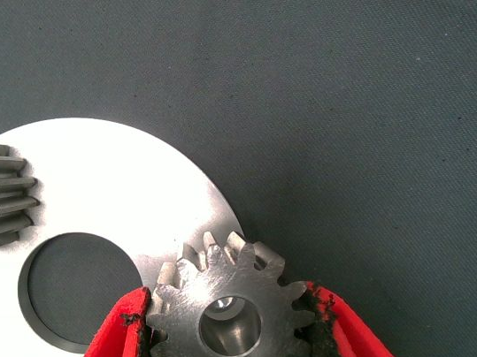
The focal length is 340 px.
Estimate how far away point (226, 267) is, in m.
0.081
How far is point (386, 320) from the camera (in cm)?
14.7
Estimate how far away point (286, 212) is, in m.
0.139
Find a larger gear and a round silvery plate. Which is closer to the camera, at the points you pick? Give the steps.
Larger gear: at (185, 300), depth ≈ 8.1 cm
Round silvery plate: at (132, 194), depth ≈ 13.2 cm
Comparison: 8.1 < 13.2
Closer: larger gear
